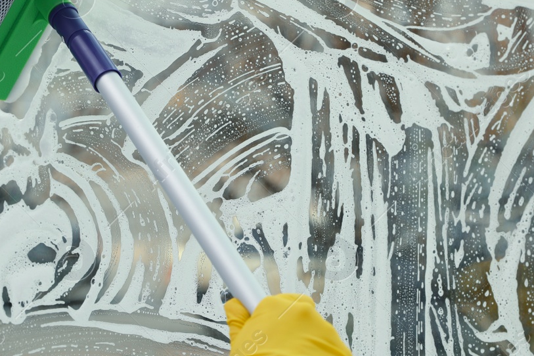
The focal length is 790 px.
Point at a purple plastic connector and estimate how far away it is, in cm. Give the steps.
Pixel: (81, 42)
Endpoints: (57, 6), (102, 73)
Apparent size = sqrt((102 - 57)**2 + (73 - 6)**2) = 81 px
True size ~ 6.6 cm
Depth = focal length * true size / apparent size = 790 * 6.6 / 81 = 64.4 cm
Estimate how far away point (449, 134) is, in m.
0.771
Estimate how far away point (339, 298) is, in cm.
76.5
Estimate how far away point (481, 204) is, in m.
0.770
